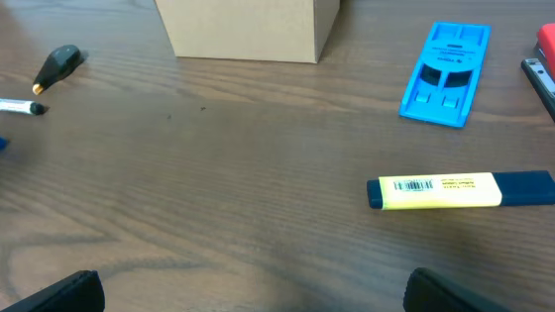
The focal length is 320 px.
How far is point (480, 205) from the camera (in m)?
0.217
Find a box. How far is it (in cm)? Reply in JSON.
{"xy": [268, 30], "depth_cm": 34.7}
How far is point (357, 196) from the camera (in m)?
0.247
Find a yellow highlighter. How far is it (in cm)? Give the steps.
Position in the image: (488, 188)
Edge pixels: (463, 173), (464, 206)
Size in pixels = √((464 − 463)² + (206 − 173)²) = 33 px
Physical size ≈ 2.4 cm
Depth = focal length × physical size ÷ size in pixels = 320 × 2.4 ÷ 33 = 23.3 cm
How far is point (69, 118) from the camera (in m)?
0.382
